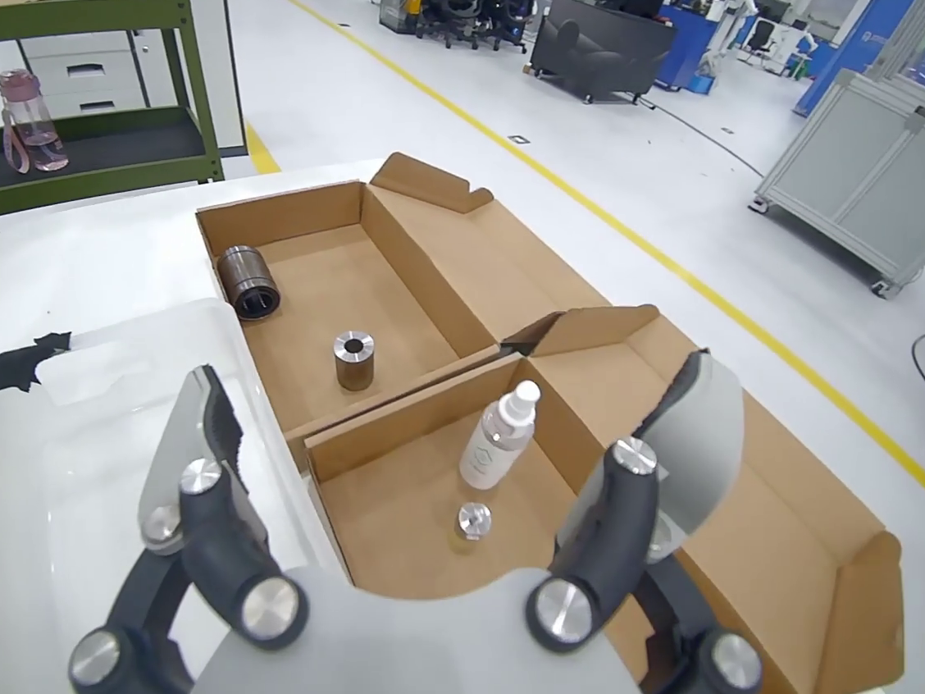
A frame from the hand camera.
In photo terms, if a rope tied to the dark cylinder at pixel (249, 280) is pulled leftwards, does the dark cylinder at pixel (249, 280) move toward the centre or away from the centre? away from the centre
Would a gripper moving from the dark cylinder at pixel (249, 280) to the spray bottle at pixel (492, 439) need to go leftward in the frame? no
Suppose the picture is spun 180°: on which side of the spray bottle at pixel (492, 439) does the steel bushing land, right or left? right
